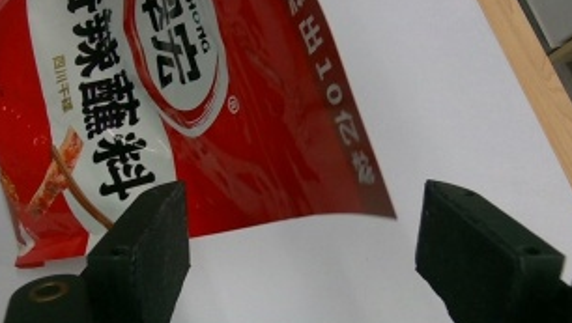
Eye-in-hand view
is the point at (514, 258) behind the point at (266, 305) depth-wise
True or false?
False.
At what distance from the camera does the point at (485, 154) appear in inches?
13 inches.
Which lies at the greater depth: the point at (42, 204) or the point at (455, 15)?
The point at (455, 15).
